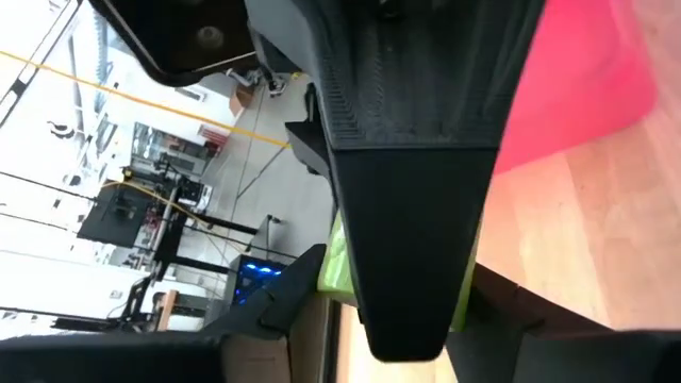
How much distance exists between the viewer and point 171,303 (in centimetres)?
190.8

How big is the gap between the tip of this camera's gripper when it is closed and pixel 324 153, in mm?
37

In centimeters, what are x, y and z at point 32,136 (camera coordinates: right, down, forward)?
(-310.2, -58.3, 340.4)

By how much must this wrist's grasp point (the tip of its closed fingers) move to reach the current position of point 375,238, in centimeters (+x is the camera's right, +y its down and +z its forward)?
(-0.5, -1.2, -5.4)

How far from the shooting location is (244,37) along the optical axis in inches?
4.80

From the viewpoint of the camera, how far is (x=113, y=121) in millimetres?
4186

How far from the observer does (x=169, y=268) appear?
102.07 inches

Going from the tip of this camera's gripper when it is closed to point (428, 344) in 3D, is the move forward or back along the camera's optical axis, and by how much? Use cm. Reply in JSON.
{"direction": "back", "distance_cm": 5.0}

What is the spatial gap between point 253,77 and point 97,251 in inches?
118.84

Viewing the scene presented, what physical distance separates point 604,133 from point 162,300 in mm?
2310

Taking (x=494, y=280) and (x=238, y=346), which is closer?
(x=238, y=346)

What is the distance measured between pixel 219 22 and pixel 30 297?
412.1 cm

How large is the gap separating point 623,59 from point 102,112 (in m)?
5.026

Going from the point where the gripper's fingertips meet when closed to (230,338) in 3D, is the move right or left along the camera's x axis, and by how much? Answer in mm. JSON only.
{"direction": "left", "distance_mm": 22}

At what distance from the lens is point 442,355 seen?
296 mm

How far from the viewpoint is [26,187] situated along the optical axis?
331.8 cm

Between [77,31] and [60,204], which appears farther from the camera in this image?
[77,31]

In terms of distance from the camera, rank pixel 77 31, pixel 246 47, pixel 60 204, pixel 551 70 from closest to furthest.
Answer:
pixel 246 47 < pixel 551 70 < pixel 60 204 < pixel 77 31

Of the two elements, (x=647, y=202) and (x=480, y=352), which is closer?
(x=480, y=352)

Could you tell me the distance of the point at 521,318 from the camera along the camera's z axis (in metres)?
0.061

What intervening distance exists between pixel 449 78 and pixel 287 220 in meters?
3.165

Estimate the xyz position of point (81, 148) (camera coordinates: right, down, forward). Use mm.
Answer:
(-3000, -535, 3907)

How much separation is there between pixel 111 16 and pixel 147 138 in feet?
16.499

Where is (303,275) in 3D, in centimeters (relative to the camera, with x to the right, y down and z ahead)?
(-0.9, 1.9, 8.2)

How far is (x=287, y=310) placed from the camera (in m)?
0.065

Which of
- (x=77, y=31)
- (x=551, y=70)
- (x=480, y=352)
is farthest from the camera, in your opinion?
(x=77, y=31)

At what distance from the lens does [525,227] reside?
0.875 feet
